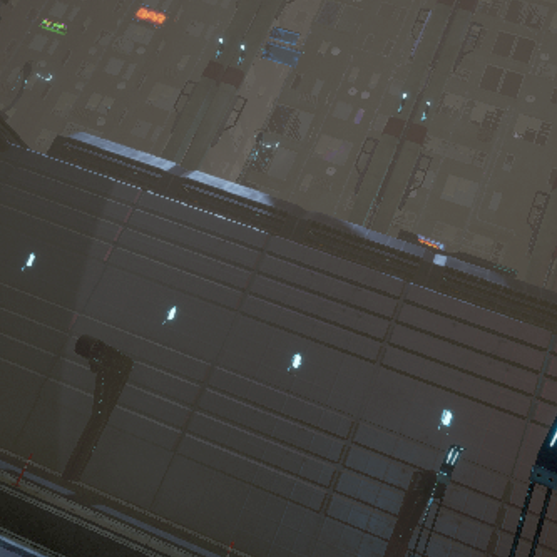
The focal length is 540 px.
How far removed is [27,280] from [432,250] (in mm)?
18126

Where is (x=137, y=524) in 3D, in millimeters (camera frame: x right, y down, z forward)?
(-4449, 7887, 16523)

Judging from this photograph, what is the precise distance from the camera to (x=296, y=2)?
54.1 m

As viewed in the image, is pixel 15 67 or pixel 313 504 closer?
pixel 313 504

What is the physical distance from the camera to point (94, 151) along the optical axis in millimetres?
25895

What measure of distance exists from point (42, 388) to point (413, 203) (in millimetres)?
24541

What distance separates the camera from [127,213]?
23844 mm

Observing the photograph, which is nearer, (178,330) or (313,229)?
(178,330)

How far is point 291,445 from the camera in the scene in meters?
19.6

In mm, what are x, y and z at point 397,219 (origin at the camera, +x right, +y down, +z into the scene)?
(7998, -3689, 35885)

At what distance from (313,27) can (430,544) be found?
34.0m

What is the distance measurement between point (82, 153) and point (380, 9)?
26.2 m

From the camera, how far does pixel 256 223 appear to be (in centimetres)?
2394

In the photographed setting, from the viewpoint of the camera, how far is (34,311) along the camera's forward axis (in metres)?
22.6

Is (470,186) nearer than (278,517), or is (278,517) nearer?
(278,517)

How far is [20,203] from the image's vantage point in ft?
80.4

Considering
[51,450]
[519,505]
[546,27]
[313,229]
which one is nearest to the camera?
[519,505]

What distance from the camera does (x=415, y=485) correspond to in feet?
56.2

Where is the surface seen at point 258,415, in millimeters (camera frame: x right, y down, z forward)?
(-729, 5326, 20053)

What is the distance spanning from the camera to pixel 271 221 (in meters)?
23.6

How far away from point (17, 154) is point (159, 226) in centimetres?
761

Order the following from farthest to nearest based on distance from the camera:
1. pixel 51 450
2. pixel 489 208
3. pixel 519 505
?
pixel 489 208 > pixel 51 450 > pixel 519 505

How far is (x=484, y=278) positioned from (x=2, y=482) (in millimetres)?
18653
